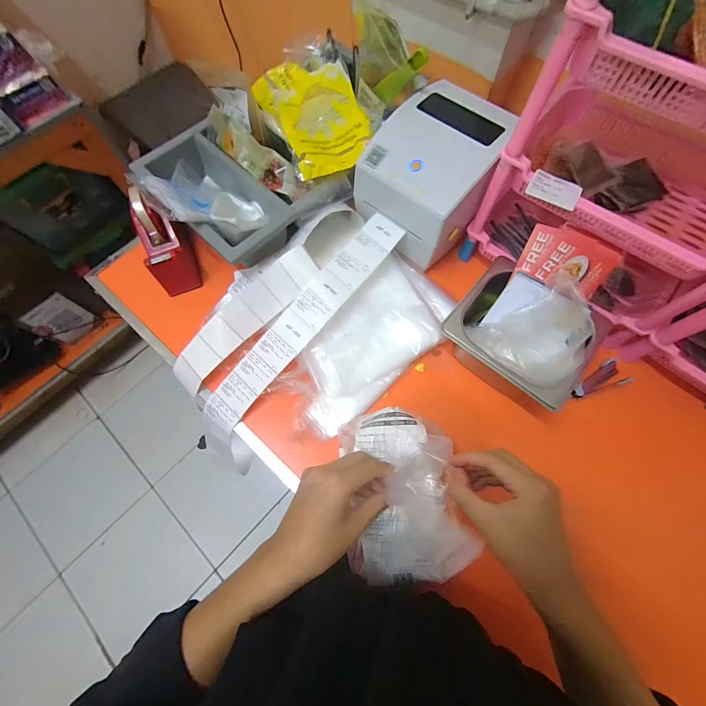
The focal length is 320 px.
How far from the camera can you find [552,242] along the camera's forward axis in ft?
1.372

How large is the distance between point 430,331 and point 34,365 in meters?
1.420

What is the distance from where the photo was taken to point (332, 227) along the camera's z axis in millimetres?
570

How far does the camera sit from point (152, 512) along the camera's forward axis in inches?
48.41

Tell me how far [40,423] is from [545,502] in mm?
1629

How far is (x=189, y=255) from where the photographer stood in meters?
0.549

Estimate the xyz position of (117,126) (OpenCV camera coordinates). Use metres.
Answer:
(-0.820, -0.788, 1.116)

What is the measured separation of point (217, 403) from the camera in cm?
48.6

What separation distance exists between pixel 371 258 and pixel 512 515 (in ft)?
1.256

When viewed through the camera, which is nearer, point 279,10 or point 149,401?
point 279,10

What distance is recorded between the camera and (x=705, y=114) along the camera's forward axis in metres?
0.312

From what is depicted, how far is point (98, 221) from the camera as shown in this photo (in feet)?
3.328

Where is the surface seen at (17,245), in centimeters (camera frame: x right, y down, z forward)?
(-100.4, -32.1, 96.1)

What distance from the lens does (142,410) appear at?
1307 mm

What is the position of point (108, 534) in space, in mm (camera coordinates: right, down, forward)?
(-878, 650, 1151)

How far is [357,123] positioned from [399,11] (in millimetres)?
232

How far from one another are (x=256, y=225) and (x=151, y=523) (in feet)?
4.209

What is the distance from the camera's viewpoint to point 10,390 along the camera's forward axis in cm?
110.9

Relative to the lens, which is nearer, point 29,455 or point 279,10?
point 279,10

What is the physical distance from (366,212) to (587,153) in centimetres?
30.6

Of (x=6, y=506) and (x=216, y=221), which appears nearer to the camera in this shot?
(x=216, y=221)

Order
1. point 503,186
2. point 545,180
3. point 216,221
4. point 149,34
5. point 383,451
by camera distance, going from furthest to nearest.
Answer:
point 149,34
point 216,221
point 503,186
point 545,180
point 383,451

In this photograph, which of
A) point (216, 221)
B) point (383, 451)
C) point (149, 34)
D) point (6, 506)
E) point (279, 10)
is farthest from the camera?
point (6, 506)
